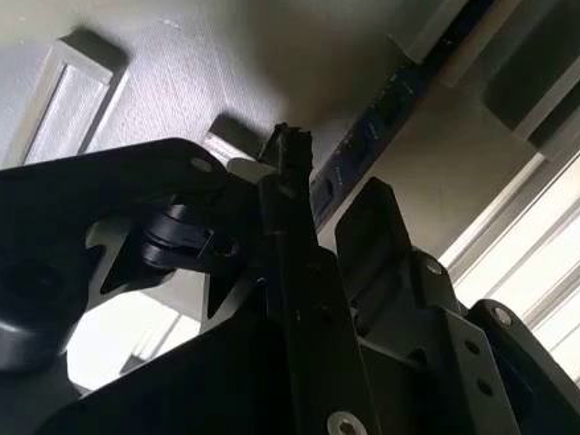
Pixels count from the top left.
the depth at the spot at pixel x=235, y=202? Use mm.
109 mm
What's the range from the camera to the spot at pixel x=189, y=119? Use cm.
15.9 cm
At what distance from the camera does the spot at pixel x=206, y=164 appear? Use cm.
11.2 cm
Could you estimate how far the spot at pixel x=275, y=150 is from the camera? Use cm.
14.7 cm
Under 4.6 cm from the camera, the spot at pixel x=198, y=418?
no
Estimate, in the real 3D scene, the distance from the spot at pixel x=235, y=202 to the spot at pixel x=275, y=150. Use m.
0.043 m
